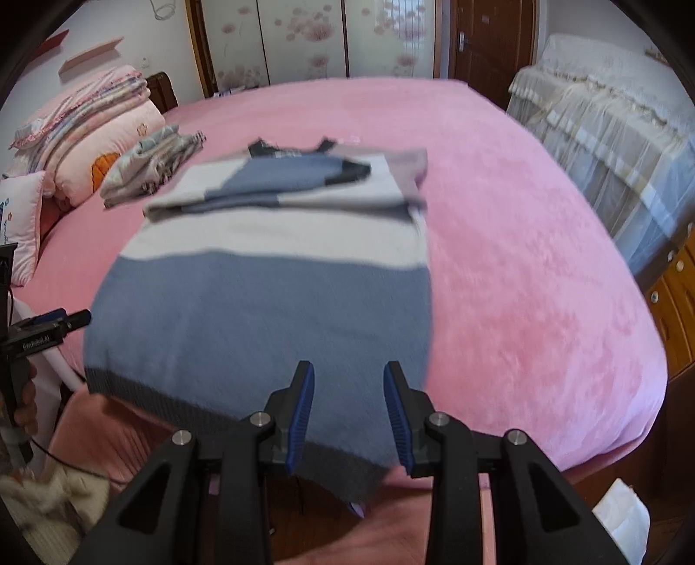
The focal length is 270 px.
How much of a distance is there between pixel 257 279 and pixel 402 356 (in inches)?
5.95

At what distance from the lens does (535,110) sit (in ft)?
3.112

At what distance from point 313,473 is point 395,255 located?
0.668 feet

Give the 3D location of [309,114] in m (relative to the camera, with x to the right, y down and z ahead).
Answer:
(-0.110, -0.516, 0.608)

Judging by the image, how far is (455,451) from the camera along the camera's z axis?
6.1cm

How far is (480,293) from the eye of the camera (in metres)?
0.231

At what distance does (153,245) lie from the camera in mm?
305

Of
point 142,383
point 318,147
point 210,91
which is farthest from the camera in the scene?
point 210,91

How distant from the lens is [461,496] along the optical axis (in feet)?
0.151

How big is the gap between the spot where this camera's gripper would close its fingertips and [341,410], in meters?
0.070

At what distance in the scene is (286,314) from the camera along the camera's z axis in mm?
223

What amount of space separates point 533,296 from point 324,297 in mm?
207

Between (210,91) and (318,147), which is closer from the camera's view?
(318,147)

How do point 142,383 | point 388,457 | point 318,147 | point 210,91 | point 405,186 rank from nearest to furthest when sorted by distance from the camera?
point 388,457 → point 142,383 → point 405,186 → point 318,147 → point 210,91

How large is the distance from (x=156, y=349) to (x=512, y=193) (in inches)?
19.73

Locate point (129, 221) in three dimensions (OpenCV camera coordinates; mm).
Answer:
(-446, -159, 388)

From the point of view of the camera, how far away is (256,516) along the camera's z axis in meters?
0.040

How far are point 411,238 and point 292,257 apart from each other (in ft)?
0.396

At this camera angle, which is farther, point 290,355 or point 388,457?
point 290,355

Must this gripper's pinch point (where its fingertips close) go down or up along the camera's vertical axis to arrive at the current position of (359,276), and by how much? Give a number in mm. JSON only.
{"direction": "up", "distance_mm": 57}

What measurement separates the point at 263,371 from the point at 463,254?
0.225m

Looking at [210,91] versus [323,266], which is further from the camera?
[210,91]

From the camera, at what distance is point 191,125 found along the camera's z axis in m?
0.837

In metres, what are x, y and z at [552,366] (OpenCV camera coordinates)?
(0.179, 0.059, 0.179)

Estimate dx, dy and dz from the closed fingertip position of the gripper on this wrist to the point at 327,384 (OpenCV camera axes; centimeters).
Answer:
(-1.7, 2.6, 6.2)

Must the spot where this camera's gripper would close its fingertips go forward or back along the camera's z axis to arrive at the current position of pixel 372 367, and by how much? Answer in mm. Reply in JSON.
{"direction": "forward", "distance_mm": 65}

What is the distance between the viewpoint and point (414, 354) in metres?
0.196
